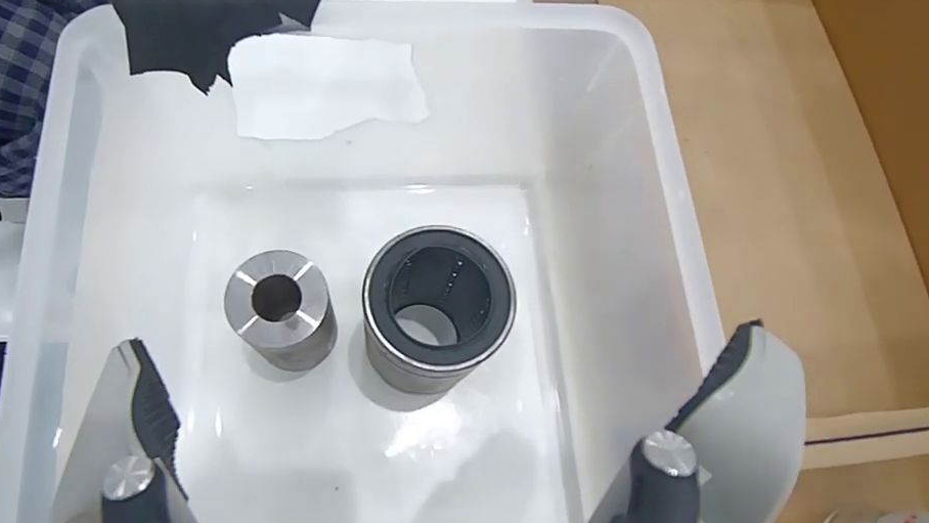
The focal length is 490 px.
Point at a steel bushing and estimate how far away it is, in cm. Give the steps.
Pixel: (278, 311)
Opposite edges: (252, 347), (319, 268)
Span in pixels = sqrt((319 - 252)**2 + (347 - 268)**2) = 104 px
True span ~ 3.7 cm
Depth = focal length * true span / span in pixels = 490 * 3.7 / 104 = 17.4 cm
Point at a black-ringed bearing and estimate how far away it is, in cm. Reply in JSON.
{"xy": [437, 311], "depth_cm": 22.4}
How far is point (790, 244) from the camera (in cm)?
25.5
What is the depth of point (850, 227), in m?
0.261
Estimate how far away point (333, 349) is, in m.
0.227
